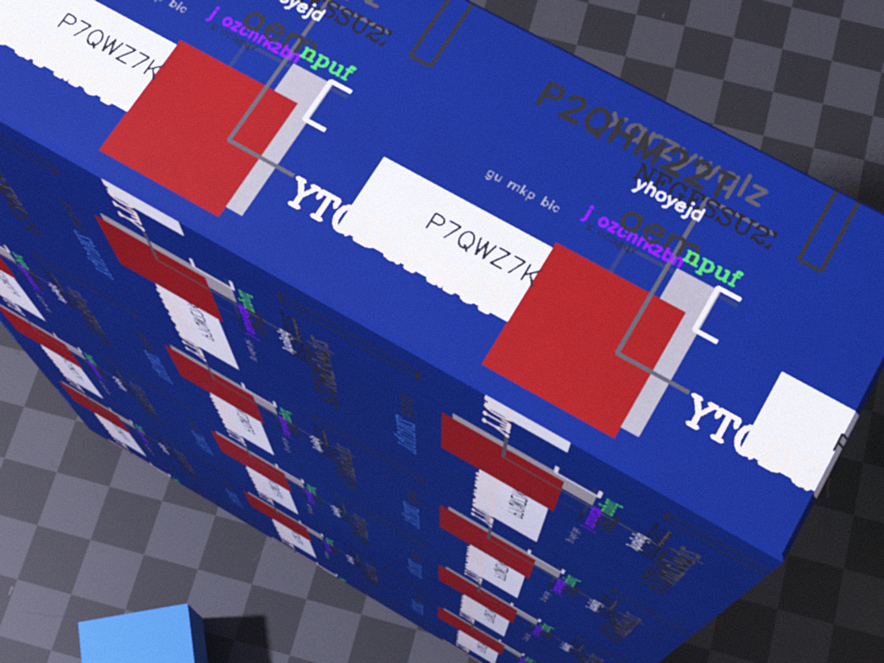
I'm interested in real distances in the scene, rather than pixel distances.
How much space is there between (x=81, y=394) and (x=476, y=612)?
0.136 m

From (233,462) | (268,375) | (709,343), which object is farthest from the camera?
(233,462)

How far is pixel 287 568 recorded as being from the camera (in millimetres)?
478

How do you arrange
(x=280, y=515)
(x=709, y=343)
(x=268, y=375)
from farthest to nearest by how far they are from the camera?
(x=280, y=515), (x=268, y=375), (x=709, y=343)

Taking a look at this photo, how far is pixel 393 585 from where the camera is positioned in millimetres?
421

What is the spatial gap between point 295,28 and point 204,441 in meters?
0.179

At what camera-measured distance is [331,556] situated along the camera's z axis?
439mm

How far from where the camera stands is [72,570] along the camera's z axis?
1.568ft

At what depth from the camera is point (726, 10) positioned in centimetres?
54.9

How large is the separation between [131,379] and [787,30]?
306 mm

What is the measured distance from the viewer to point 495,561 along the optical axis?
0.305 m

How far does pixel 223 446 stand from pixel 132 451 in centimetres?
12.1

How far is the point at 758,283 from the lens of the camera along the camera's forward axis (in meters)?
0.208

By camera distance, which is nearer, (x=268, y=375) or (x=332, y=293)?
(x=332, y=293)

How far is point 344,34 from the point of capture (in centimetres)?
22.1

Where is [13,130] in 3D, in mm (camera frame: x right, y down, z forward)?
(-64, -30, 217)

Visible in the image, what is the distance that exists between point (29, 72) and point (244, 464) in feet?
0.570

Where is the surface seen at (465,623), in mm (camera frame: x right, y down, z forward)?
(7, 82, 408)

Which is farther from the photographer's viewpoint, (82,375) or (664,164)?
(82,375)

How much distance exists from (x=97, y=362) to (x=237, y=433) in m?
0.045

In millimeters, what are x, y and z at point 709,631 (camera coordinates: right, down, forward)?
(87, 97, 472)

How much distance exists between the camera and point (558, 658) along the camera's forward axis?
1.221 feet
